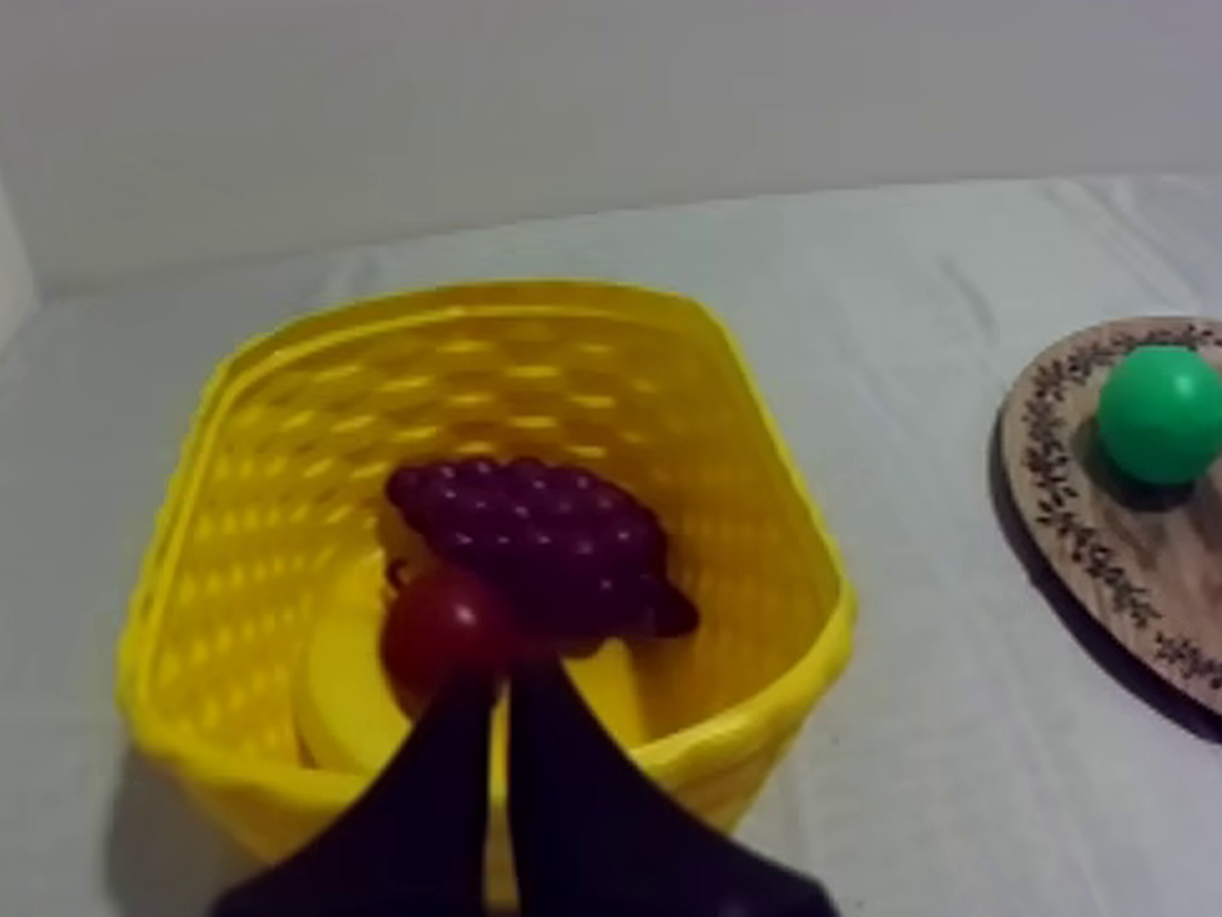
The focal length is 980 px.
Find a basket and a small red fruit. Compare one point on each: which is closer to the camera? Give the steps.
Basket: pixel (578, 371), depth ≈ 37.5 cm
Small red fruit: pixel (449, 628), depth ≈ 31.8 cm
Depths: 31.8 < 37.5
Closer: small red fruit
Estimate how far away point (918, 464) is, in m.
0.41
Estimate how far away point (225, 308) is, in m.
0.65
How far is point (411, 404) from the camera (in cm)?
38.5
